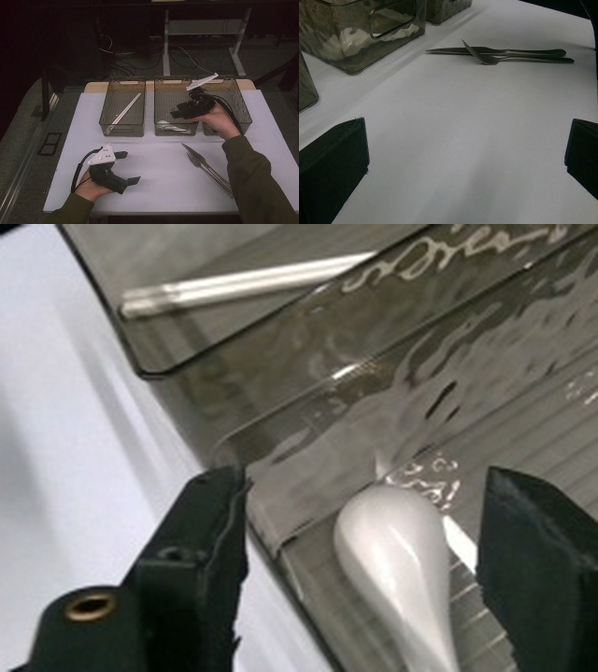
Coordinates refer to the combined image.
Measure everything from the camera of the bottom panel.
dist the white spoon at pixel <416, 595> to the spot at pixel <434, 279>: 13 centimetres.
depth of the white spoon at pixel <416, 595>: 20 centimetres.
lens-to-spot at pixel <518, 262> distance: 25 centimetres.
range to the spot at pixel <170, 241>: 33 centimetres.
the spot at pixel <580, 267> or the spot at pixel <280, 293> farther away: The spot at pixel <280, 293>.
